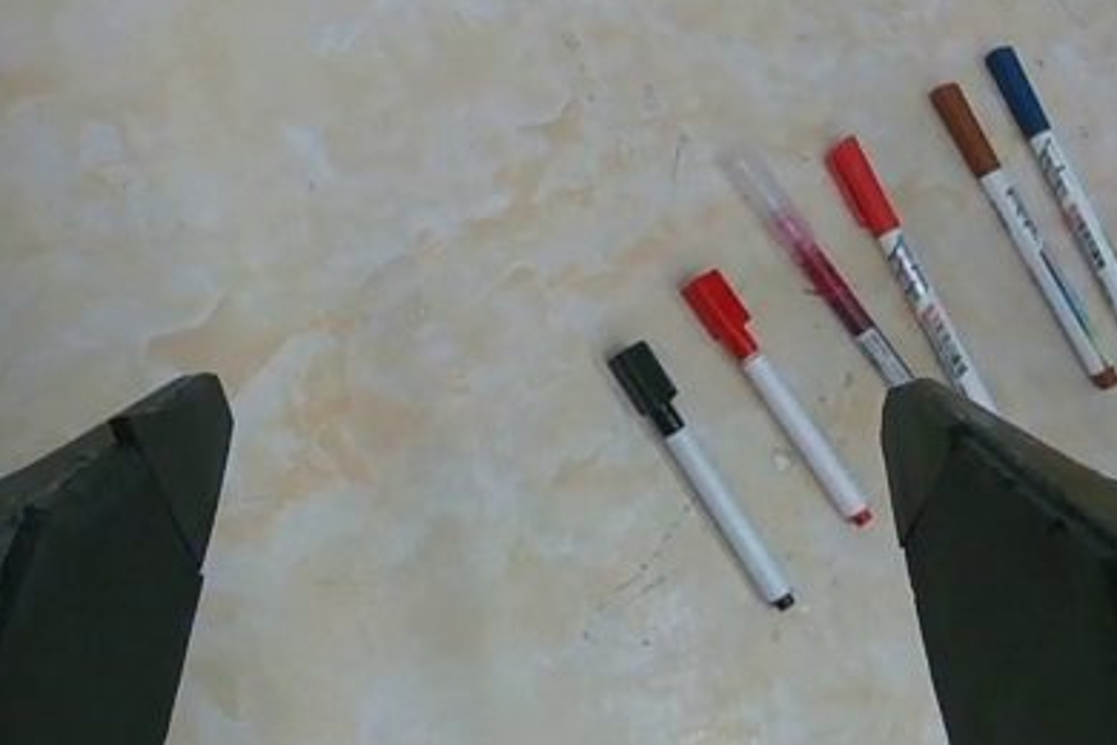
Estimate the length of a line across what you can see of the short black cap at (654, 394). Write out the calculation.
True size ≈ 3.3 cm
Edges: (625, 350), (677, 429)
Size in the image = √((677 − 625)² + (429 − 350)²) = 95 px
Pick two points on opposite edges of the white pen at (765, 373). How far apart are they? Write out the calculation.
True size ≈ 10.6 cm
Edges: (699, 279), (868, 521)
Size in the image = √((868 − 699)² + (521 − 279)²) = 295 px
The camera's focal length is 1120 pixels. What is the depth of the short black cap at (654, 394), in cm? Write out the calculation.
Distance = focal length × true size / size in the image = 1120 × 3.3 / 95 = 38.9 cm
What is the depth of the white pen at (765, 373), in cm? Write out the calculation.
Distance = focal length × true size / size in the image = 1120 × 10.6 / 295 = 40.2 cm
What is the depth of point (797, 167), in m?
0.446
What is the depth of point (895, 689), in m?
0.392
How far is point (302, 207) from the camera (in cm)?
38.0
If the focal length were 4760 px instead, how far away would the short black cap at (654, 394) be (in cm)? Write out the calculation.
Distance = focal length × true size / size in the image = 4760 × 3.3 / 95 = 165.3 cm
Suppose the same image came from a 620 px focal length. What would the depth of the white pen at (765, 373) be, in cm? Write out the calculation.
Distance = focal length × true size / size in the image = 620 × 10.6 / 295 = 22.3 cm
